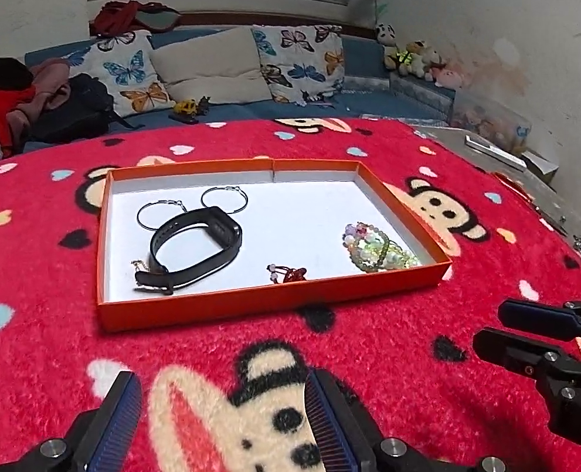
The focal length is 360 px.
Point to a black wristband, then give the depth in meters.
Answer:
(196, 245), 0.308 meters

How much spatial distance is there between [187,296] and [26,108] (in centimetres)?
139.1

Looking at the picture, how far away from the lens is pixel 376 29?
7.933ft

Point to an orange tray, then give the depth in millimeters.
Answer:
(189, 310), 231 millimeters

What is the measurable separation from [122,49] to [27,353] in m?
1.720

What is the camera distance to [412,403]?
0.713 ft

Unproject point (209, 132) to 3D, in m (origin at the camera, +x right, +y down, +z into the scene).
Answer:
(-0.117, -0.159, 0.522)

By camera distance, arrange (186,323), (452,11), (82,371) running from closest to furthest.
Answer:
(82,371) < (186,323) < (452,11)

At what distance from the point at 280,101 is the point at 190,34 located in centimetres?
61.2

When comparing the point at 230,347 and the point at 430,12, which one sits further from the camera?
the point at 430,12

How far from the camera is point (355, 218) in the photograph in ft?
1.271

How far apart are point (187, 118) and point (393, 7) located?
1944mm

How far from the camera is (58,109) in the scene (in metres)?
1.189

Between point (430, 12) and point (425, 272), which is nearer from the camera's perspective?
point (425, 272)

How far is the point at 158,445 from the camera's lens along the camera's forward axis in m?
0.167

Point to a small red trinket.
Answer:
(287, 275)

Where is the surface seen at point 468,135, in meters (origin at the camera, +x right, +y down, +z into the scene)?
(0.449, -0.257, 0.797)

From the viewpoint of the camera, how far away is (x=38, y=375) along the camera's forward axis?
18.2 cm

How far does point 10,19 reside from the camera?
119.3 cm

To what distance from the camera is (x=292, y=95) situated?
1876mm
